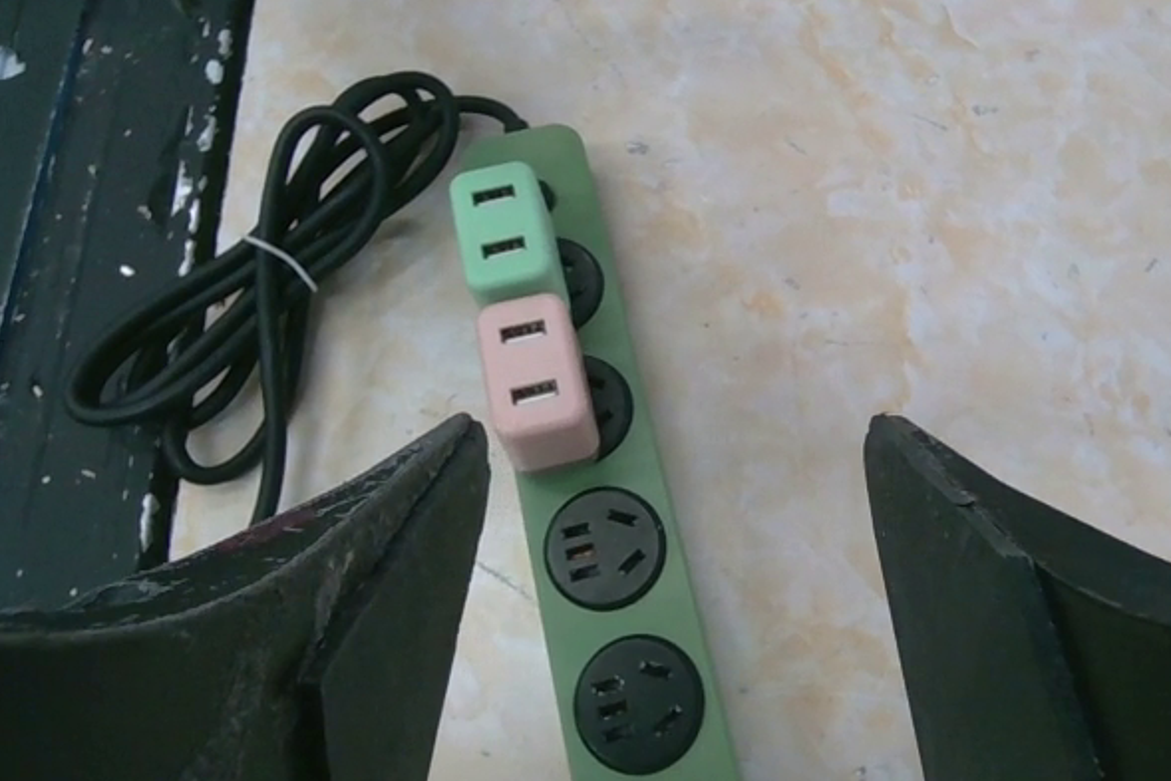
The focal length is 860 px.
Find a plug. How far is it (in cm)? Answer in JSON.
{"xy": [543, 420], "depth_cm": 22.4}
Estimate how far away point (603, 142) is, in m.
0.349
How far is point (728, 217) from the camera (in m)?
0.337
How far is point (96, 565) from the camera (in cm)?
28.1
